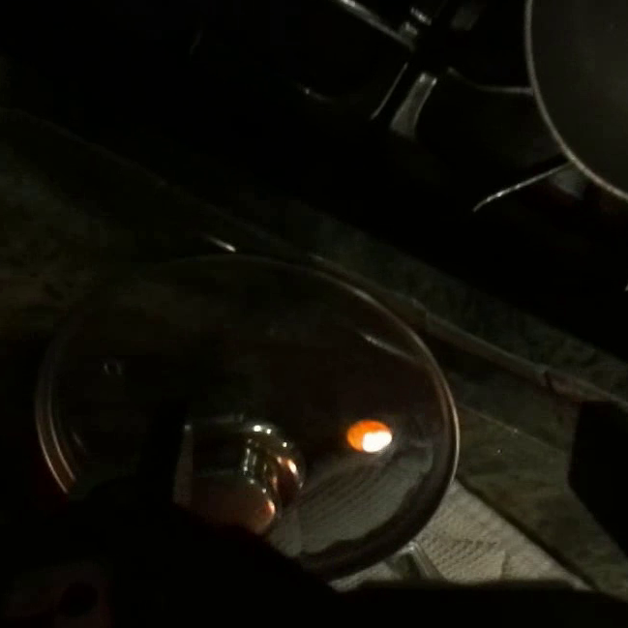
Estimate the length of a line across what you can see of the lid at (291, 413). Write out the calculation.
Real size ≈ 18.7 cm
Edge pixels: (57, 337), (454, 466)
Size in pixels = √((454 - 57)² + (466 - 337)²) = 417 px
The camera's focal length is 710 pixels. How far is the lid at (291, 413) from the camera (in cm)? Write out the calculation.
Depth = focal length · real size / size in pixels = 710 · 18.7 / 417 = 31.8 cm
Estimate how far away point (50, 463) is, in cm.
34.4
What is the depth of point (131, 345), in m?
0.317
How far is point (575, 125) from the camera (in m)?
0.325
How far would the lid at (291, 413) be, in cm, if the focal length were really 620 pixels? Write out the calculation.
Depth = focal length · real size / size in pixels = 620 · 18.7 / 417 = 27.8 cm
